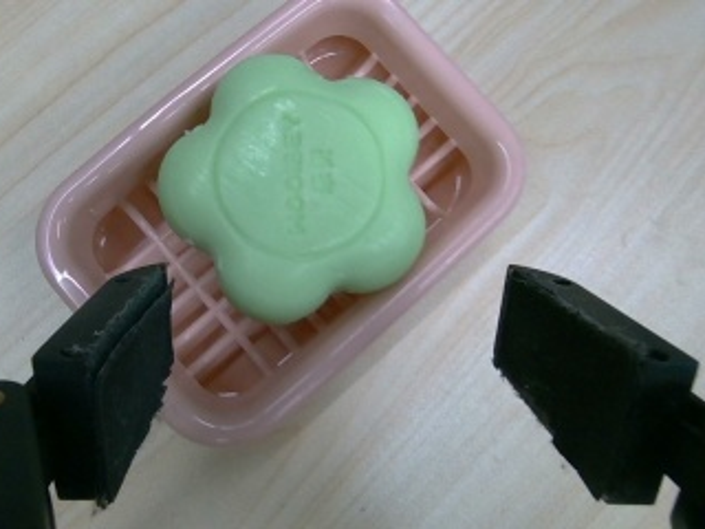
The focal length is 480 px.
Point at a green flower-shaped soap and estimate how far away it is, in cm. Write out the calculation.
Location: (287, 195)
Opposite edges: (173, 225), (415, 136)
Apparent size = √((415 − 173)² + (225 − 136)²) = 258 px
True size ≈ 6.2 cm
Depth = focal length × true size ÷ apparent size = 480 × 6.2 ÷ 258 = 11.5 cm
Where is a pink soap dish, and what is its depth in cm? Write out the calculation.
Location: (252, 366)
Opposite edges: (174, 93), (386, 326)
Apparent size = √((386 − 174)² + (326 − 93)²) = 315 px
True size ≈ 8.6 cm
Depth = focal length × true size ÷ apparent size = 480 × 8.6 ÷ 315 = 13.1 cm
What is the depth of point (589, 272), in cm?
16.3
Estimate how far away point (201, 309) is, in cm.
14.1
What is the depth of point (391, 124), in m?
0.113
